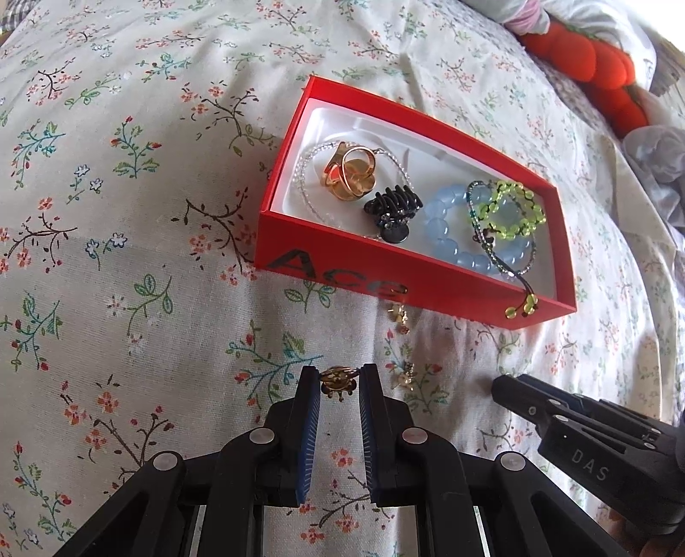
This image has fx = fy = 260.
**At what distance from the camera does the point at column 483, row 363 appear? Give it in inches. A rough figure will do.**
About 7 inches.

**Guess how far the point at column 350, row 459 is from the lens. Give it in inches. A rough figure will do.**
About 6 inches.

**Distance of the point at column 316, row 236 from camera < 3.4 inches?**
No.

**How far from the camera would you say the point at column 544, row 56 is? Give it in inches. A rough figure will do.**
About 20 inches.

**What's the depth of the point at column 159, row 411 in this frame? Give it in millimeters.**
About 120 millimeters.

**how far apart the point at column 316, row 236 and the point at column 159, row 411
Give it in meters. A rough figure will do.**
About 0.11 meters.

